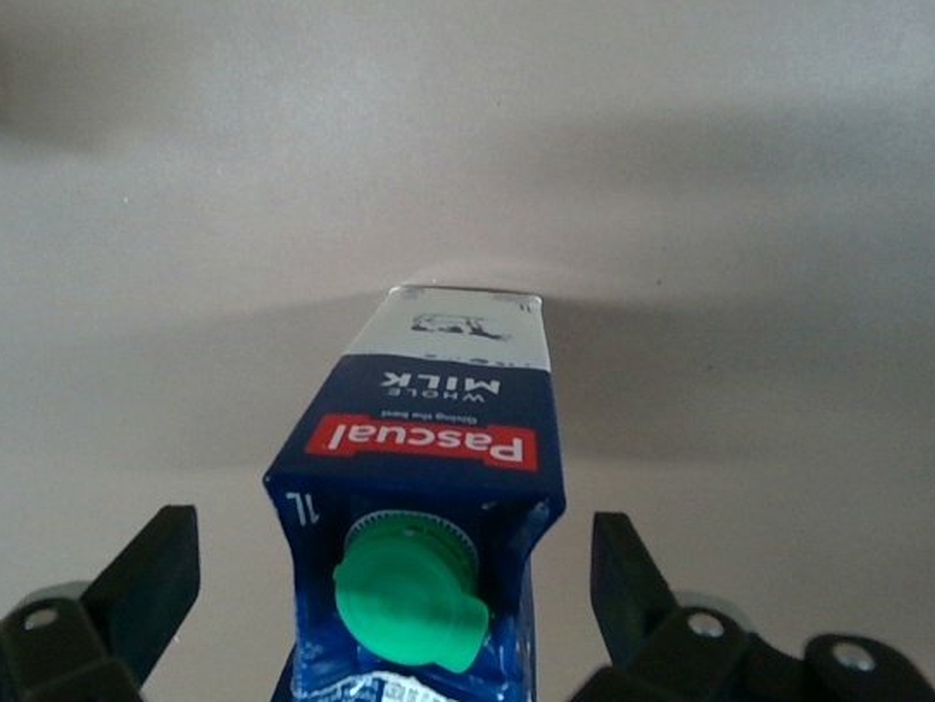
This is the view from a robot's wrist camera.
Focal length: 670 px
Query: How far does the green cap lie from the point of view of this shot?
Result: ~145 millimeters
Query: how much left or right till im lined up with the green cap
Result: 3 millimeters right
